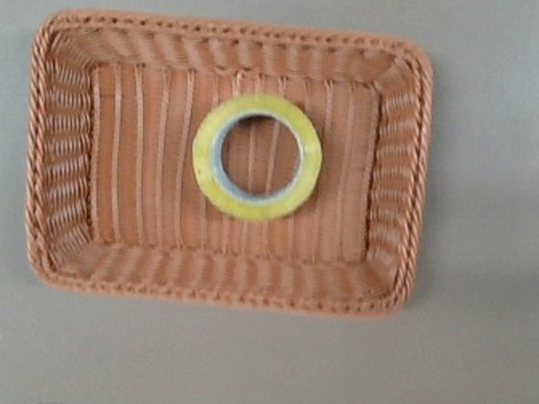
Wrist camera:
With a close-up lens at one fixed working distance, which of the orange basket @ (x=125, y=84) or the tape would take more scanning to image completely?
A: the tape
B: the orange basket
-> B
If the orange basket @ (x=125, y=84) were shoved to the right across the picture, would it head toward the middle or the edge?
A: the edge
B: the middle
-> B
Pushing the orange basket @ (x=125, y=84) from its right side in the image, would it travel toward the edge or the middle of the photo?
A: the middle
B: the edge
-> B
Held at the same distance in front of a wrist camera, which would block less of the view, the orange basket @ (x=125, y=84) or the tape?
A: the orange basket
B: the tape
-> B
